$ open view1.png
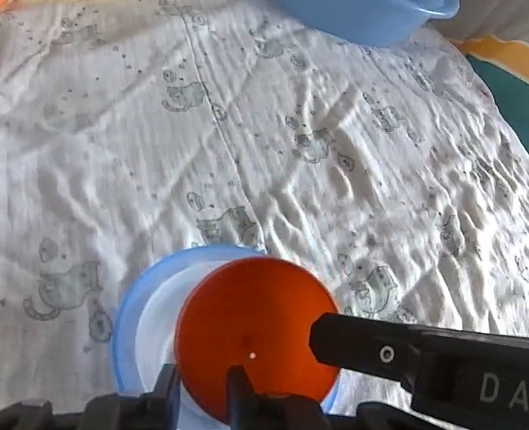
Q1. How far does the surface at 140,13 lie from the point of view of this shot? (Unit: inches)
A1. 15.7 inches

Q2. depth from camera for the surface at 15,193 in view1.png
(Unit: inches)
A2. 9.6 inches

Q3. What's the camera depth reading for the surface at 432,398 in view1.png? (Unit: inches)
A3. 3.6 inches

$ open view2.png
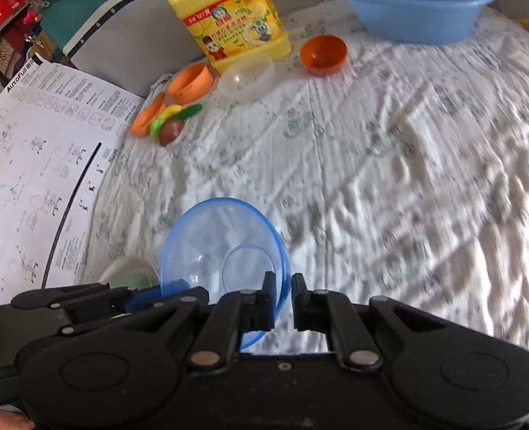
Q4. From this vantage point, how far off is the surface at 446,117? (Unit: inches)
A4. 9.0 inches

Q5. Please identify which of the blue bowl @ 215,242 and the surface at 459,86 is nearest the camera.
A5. the blue bowl @ 215,242

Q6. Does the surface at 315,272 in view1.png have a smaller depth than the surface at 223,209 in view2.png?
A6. nope

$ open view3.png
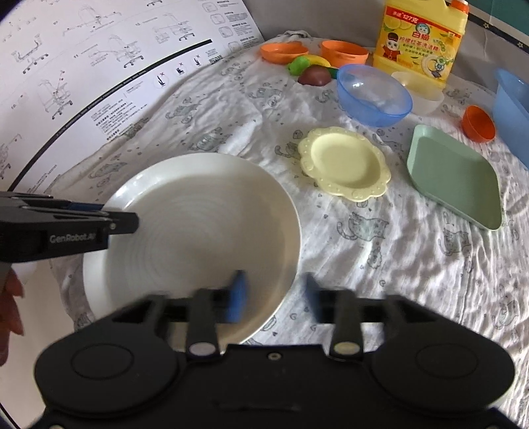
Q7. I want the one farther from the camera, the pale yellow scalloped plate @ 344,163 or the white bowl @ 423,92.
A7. the white bowl

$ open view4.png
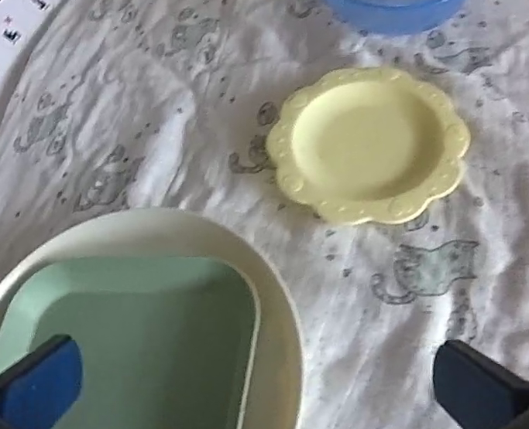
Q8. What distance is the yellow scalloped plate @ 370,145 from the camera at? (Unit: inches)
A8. 11.4 inches

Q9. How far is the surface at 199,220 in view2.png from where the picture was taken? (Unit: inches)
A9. 7.1 inches

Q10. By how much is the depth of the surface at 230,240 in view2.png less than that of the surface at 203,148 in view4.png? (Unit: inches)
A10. 5.7 inches

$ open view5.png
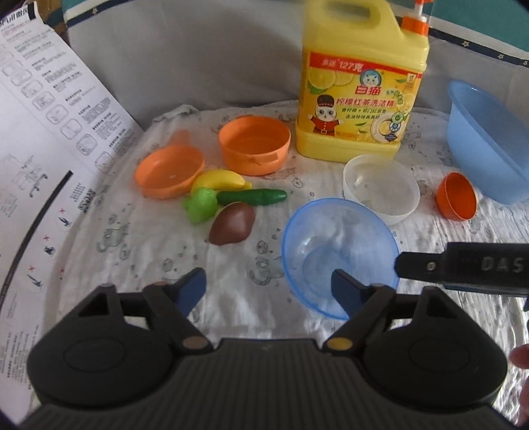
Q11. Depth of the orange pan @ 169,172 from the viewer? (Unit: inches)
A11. 12.1 inches

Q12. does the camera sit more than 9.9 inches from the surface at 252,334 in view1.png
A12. nope

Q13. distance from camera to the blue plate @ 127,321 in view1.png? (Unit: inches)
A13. 7.1 inches

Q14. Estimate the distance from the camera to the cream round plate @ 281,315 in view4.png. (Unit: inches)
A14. 9.2 inches

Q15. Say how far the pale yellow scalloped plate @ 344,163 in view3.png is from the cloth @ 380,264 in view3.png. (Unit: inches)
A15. 4.4 inches

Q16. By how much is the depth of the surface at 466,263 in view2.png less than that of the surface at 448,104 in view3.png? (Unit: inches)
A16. 6.8 inches

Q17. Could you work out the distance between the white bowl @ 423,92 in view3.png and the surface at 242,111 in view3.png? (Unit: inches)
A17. 12.2 inches

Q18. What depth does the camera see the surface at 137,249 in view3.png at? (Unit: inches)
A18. 7.7 inches

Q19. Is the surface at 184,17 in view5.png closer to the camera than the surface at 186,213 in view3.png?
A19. nope

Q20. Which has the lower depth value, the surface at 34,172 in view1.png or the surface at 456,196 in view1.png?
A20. the surface at 34,172 in view1.png

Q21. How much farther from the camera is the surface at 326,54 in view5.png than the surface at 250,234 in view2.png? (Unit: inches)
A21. 1.7 inches

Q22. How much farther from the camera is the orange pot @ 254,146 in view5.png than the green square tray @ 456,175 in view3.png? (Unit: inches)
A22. 3.3 inches

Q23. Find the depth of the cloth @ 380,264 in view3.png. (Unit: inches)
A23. 7.4 inches

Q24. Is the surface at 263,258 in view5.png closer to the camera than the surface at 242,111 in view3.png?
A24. yep

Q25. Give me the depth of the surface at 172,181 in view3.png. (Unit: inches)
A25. 9.0 inches

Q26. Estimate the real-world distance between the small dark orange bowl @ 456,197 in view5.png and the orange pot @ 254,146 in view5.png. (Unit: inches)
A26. 11.5 inches

